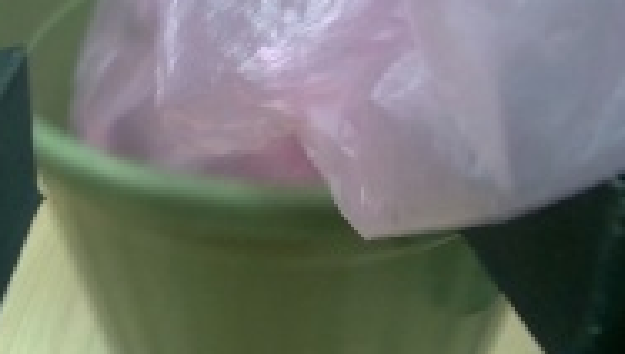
I'd like the distance from the camera to the spot at (523, 268).
Answer:
Its depth is about 9.5 centimeters.
depth from camera for the spot at (329, 252)
Answer:
Estimated at 18.3 centimeters.
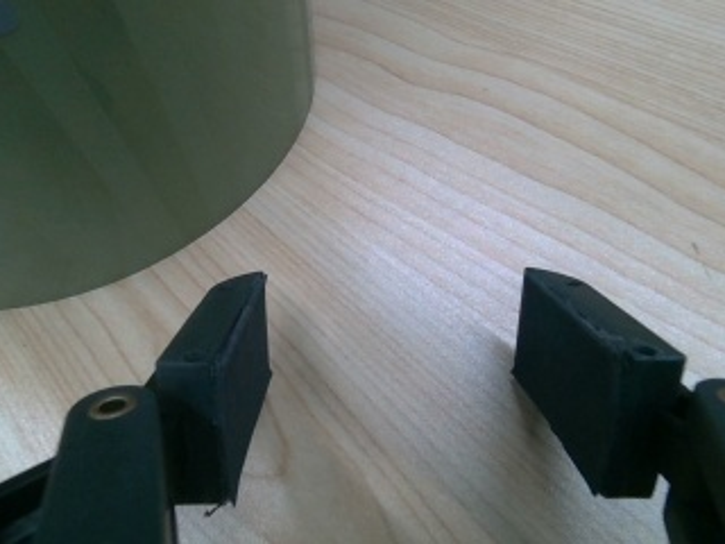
I'd like the distance from the camera to the spot at (41, 39).
Answer:
Its depth is about 6.8 centimeters.
depth from camera for the spot at (529, 409)
Answer:
Estimated at 10.3 centimeters.
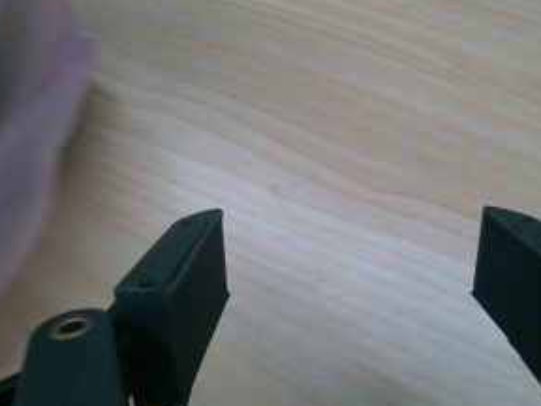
I'd like the distance from the camera to the spot at (233, 17).
Answer:
Its depth is about 25.7 centimeters.
depth from camera for the spot at (290, 367)
Answer:
Estimated at 13.2 centimeters.
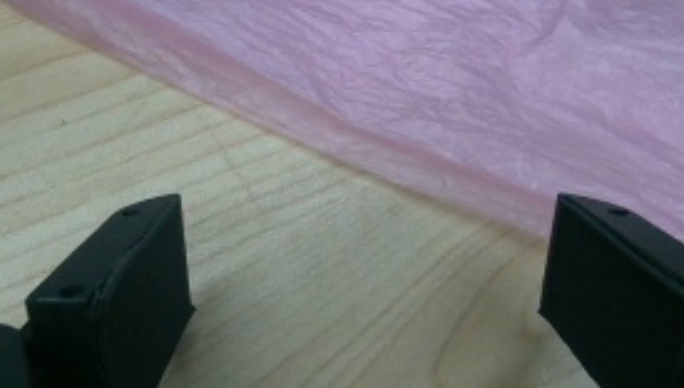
I'd like the distance from the camera to the spot at (46, 207).
Answer:
Its depth is about 11.4 centimeters.
depth from camera for the spot at (78, 230)
Answer:
Estimated at 11.2 centimeters.
